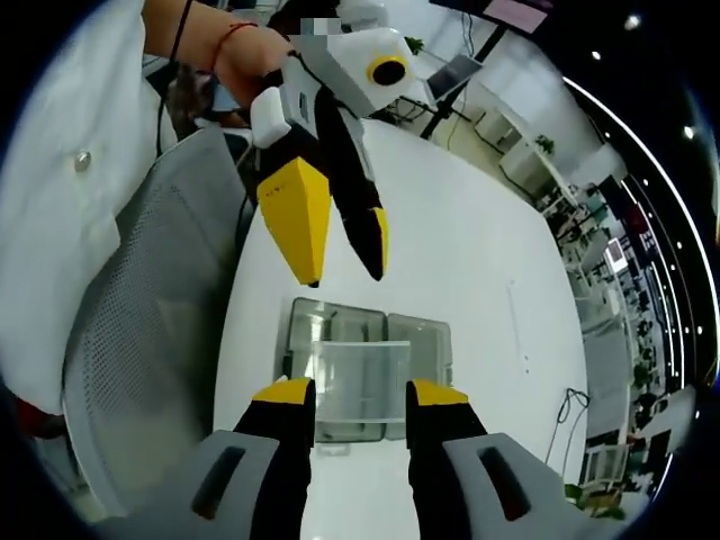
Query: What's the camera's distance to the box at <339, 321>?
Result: approximately 295 mm
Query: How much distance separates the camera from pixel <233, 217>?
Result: approximately 296 mm
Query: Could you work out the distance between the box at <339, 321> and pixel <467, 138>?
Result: approximately 4089 mm
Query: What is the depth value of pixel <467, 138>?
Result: approximately 3168 mm
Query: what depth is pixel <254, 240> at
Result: approximately 317 mm
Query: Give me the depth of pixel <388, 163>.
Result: approximately 525 mm
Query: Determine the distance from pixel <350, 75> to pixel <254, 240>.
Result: approximately 263 mm
